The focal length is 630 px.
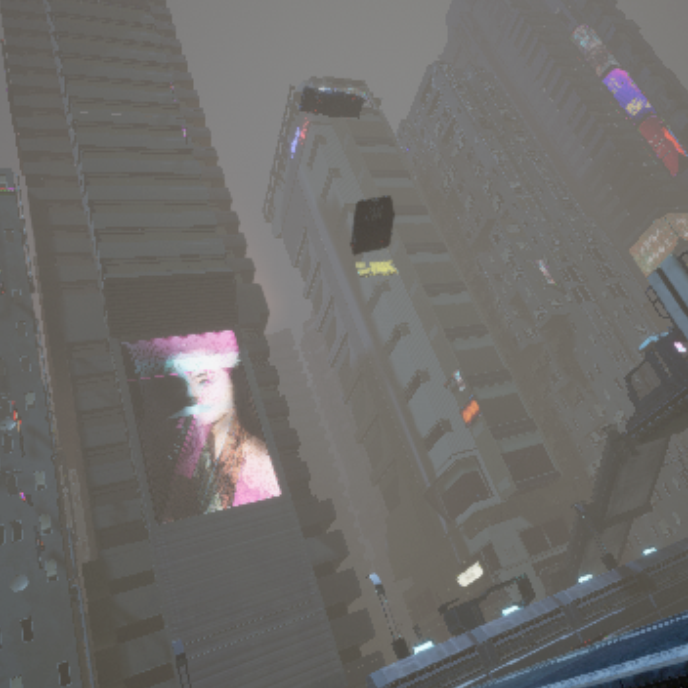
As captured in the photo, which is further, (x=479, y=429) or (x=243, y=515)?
(x=479, y=429)

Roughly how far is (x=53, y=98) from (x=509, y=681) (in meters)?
67.7

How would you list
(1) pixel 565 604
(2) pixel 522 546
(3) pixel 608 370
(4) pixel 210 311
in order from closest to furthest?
1. (1) pixel 565 604
2. (4) pixel 210 311
3. (2) pixel 522 546
4. (3) pixel 608 370

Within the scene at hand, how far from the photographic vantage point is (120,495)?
1820 inches

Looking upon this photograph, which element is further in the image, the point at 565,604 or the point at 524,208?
the point at 524,208

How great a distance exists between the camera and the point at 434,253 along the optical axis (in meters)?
72.3

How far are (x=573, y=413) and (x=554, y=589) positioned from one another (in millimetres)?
32190

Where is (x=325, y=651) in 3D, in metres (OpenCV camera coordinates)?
(-0.93, 19.58, 39.90)

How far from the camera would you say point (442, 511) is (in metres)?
64.7

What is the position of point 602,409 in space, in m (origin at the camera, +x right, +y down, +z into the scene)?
(31.49, 7.97, 71.58)

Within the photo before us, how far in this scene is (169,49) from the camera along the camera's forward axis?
7607 cm

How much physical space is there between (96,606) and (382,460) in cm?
3993

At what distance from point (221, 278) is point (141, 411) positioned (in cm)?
2197

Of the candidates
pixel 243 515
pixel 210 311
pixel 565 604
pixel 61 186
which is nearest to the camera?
pixel 565 604

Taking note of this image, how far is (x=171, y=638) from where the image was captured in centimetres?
3849

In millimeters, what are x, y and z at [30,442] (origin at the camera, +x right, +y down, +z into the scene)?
(-20196, 6606, 44925)

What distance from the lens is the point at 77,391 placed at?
4980 centimetres

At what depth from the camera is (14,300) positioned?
50889mm

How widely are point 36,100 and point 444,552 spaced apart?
204ft

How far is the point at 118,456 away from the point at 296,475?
498 inches

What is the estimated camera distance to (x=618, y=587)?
35.4 meters

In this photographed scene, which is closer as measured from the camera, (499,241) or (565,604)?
(565,604)

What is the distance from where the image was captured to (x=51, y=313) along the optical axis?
5254 centimetres
